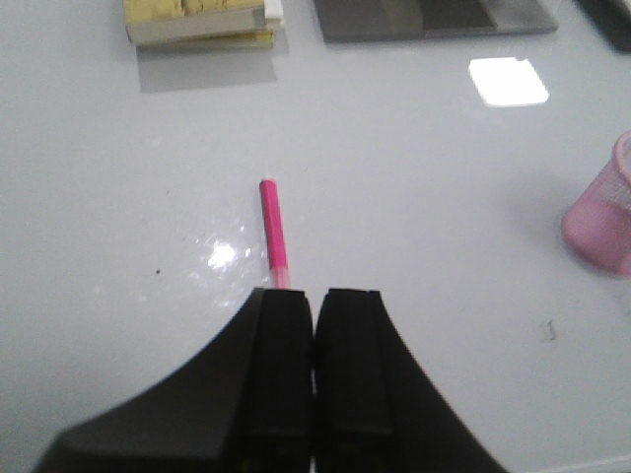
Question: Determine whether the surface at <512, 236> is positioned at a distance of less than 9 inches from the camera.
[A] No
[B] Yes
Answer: [A]

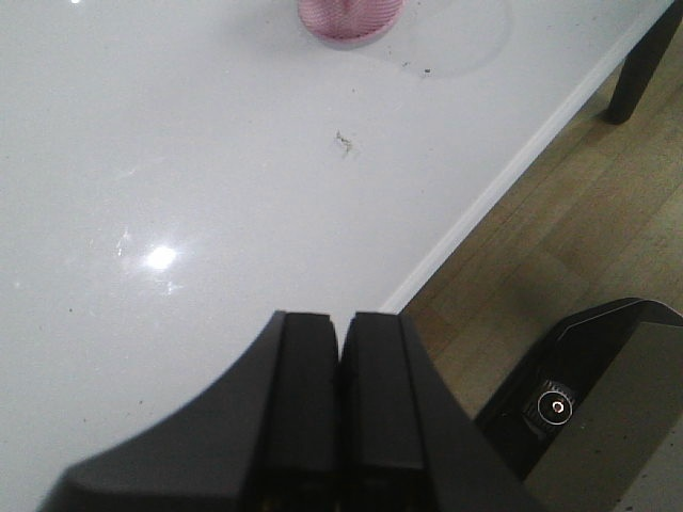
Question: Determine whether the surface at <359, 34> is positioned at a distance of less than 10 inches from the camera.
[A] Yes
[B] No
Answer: [B]

